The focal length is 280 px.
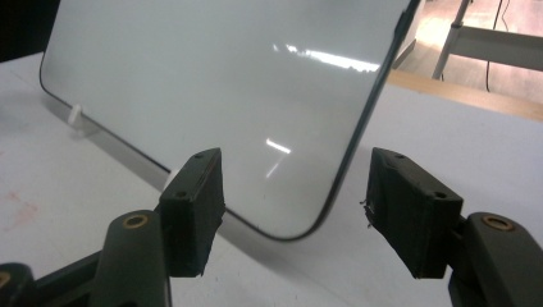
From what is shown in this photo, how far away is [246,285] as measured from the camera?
182mm

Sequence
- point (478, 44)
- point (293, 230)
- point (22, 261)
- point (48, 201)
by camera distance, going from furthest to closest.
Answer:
point (478, 44) → point (48, 201) → point (22, 261) → point (293, 230)

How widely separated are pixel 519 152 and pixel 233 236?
288 mm

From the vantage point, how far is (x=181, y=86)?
22.7 cm

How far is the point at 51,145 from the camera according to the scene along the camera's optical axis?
0.981 feet

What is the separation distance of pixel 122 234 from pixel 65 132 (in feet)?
1.07

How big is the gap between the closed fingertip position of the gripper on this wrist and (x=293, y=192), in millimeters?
65

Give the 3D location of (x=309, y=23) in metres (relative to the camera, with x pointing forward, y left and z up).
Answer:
(0.178, -0.025, 0.083)

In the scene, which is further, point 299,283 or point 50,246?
point 50,246

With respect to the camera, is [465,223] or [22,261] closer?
[465,223]

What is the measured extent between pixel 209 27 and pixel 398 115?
0.23 m

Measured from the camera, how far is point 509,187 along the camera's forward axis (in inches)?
9.50

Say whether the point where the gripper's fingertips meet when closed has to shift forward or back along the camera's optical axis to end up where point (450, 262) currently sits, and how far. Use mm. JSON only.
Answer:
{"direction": "back", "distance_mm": 41}

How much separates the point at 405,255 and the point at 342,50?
12.6cm

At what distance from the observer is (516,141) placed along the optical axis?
28.6 centimetres

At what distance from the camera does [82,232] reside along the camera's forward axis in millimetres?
215

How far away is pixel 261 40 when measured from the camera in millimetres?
194

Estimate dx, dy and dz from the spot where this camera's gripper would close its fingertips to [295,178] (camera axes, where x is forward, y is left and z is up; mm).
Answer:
(62, -6, -9)

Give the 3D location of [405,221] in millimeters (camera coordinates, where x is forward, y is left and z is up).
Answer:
(80, -39, -20)

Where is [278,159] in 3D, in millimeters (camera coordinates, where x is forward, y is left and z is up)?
(181, -5, -4)

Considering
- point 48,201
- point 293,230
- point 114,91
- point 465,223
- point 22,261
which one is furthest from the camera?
point 114,91

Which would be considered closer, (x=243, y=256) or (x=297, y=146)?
(x=297, y=146)

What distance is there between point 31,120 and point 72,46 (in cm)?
10.6

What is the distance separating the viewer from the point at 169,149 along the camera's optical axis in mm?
227

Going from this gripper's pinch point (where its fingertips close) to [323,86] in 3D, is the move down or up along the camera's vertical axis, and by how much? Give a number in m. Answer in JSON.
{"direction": "up", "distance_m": 0.048}

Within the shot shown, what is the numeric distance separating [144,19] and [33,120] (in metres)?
0.20

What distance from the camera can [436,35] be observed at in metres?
2.40
